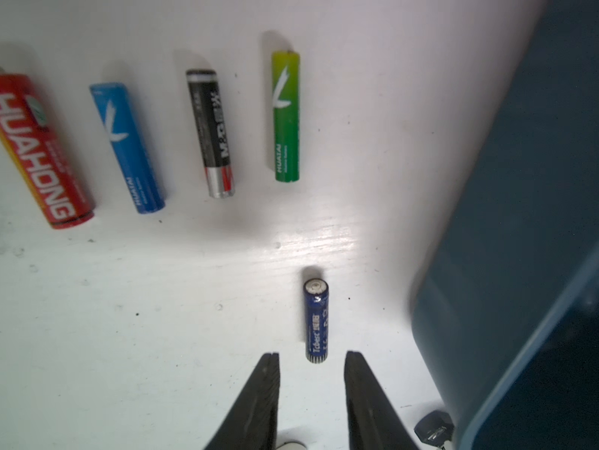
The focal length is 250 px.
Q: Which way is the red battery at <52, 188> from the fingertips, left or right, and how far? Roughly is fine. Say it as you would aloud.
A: Left nine centimetres
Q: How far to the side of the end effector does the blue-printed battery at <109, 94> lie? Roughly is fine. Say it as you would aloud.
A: Left seven centimetres
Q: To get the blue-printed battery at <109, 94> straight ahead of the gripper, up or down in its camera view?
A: Up
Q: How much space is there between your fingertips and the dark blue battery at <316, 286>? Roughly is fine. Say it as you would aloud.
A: Four centimetres
